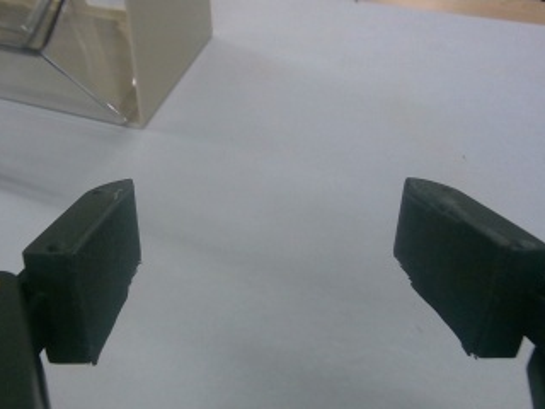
Seen from the camera, which is farther off, the spot at pixel x=450, y=348 or the spot at pixel x=65, y=264? Answer: The spot at pixel x=450, y=348
Find the distance between the spot at pixel x=458, y=357 and the camera. Answer: ~16.2 cm
From where this photo was taken, how far away is the spot at pixel x=223, y=293? Answer: ~17.0 cm
How much distance separates the camera from the spot at pixel x=120, y=363? Answer: ~14.9 cm
Is the gap between the camera and the spot at pixel x=195, y=86 smaller than 20 cm? Reply YES or NO. Answer: NO
From this vantage point, how far off is the spot at pixel x=74, y=305? Answer: ~6.6 cm
What is the distance between the spot at pixel x=450, y=348 and the spot at pixel x=195, y=86, measured point to point? Answer: ~22.0 cm
